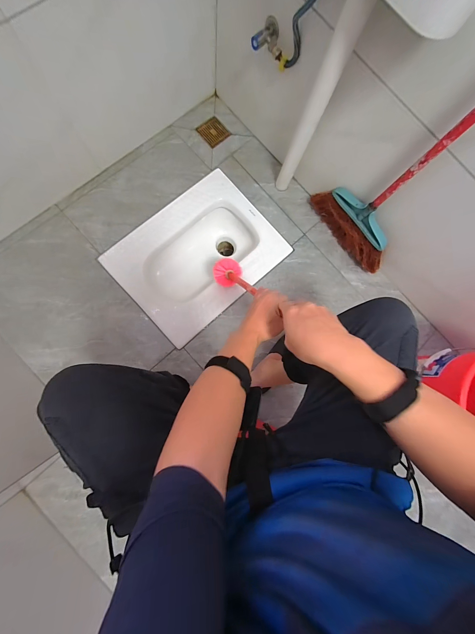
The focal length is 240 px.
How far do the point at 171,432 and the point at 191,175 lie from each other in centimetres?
89.0

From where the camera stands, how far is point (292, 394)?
0.795 meters

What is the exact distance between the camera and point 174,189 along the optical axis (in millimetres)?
862

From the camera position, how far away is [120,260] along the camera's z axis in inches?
32.25

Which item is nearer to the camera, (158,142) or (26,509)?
(26,509)

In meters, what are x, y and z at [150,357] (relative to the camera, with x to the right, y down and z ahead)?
(-0.284, 0.132, 0.780)

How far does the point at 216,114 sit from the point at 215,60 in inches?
5.76

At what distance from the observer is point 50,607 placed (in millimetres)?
559

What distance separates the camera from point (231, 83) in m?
0.827

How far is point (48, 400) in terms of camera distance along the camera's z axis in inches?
14.16

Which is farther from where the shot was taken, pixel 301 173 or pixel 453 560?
pixel 301 173

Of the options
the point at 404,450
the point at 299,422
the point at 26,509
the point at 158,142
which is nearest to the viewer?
the point at 404,450

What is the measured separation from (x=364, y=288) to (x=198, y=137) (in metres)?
0.841

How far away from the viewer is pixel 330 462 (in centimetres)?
37.1

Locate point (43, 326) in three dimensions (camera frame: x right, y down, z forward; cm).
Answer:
(-61.6, 3.1, 76.4)

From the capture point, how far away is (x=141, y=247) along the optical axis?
0.837 m

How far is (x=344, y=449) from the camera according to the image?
1.399 ft

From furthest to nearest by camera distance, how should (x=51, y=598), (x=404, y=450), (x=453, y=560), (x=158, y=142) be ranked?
1. (x=158, y=142)
2. (x=51, y=598)
3. (x=404, y=450)
4. (x=453, y=560)

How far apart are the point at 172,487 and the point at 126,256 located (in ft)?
2.525

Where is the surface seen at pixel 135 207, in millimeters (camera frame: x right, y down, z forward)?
(-356, -384, 842)

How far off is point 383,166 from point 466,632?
827 millimetres

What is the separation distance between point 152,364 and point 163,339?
0.087 metres

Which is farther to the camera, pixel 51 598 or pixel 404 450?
pixel 51 598
